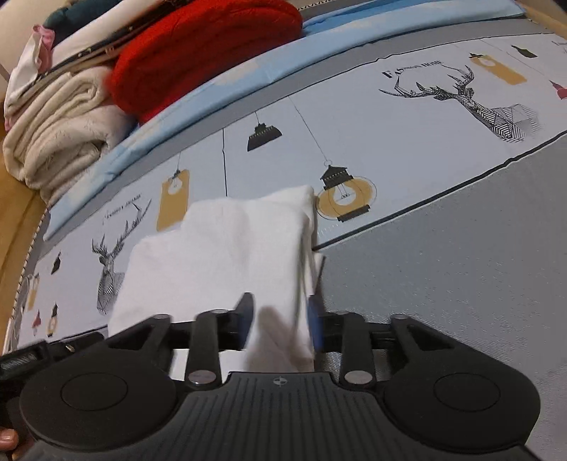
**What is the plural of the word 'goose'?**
Geese

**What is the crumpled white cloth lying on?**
The grey and white patterned bedding

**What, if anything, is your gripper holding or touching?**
Your gripper's jaws are open and appear to be at the crumpled white cloth, but it isn't clear that they are gripping it.

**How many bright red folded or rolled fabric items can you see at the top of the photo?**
One

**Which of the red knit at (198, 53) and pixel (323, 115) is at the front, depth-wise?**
pixel (323, 115)

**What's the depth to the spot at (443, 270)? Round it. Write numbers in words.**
eighteen centimetres

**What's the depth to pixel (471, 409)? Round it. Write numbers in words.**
four centimetres

